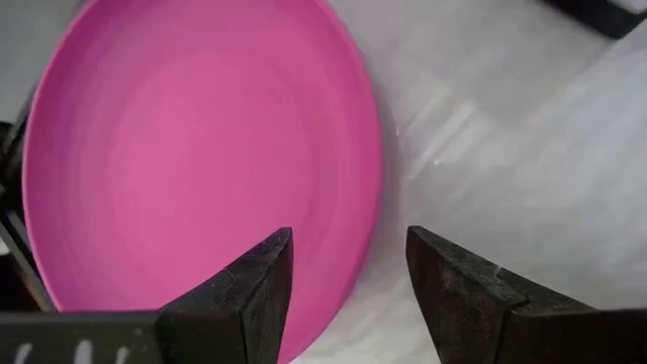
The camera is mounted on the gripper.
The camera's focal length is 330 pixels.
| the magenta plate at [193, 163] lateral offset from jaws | 8 cm to the left |
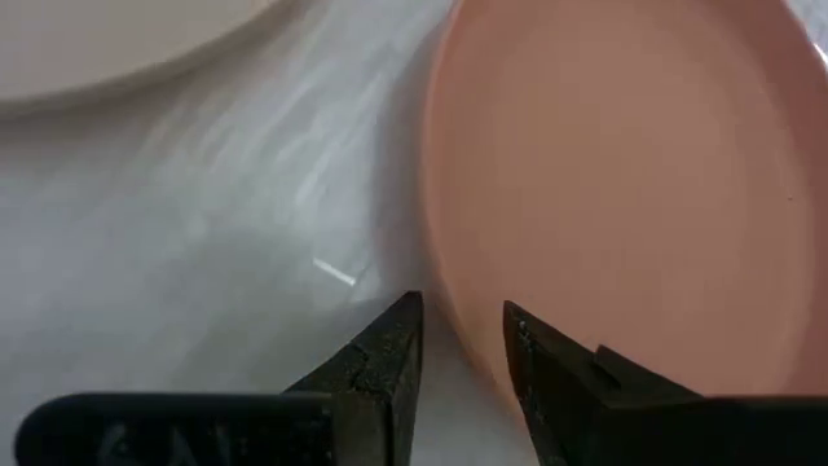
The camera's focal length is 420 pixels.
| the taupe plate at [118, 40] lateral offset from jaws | 8 cm to the left |
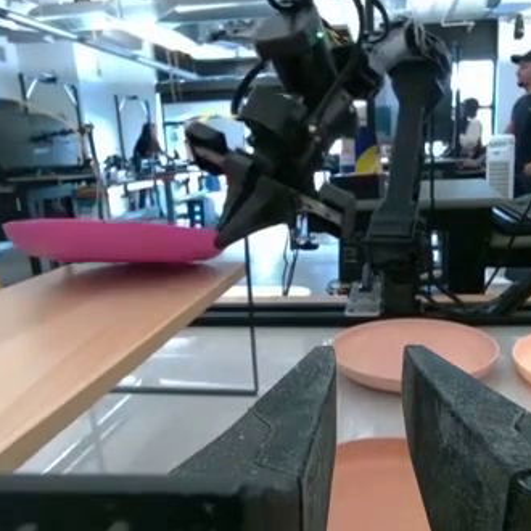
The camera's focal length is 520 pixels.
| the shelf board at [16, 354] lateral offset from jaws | 19 cm to the left |
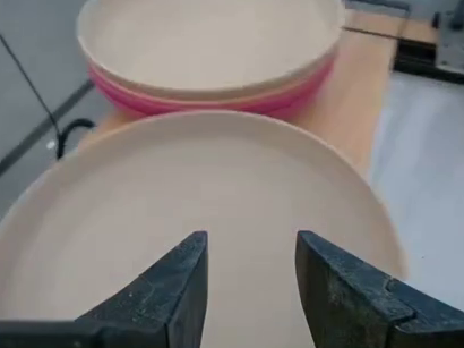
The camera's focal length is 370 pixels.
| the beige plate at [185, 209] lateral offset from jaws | 3 cm to the left |
